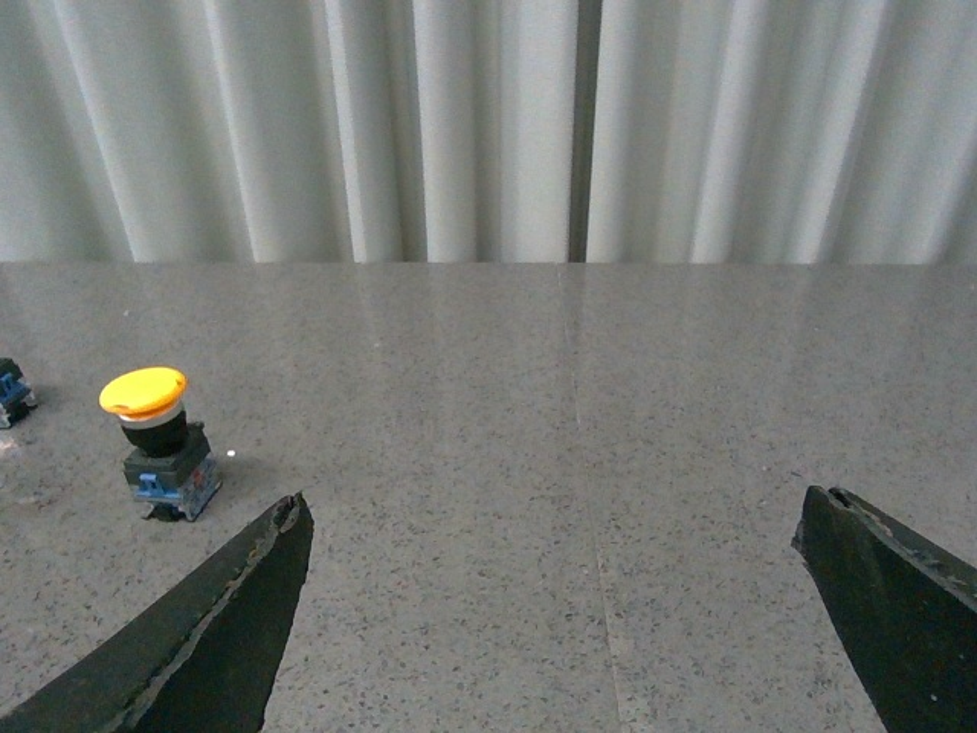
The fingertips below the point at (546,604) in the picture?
No
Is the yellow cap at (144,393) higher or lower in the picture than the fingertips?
Higher
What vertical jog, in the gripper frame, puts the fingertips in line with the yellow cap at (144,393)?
Down: 76 mm
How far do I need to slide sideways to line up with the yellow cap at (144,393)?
Left: 165 mm
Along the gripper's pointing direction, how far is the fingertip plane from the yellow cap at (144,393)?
Around 157 mm
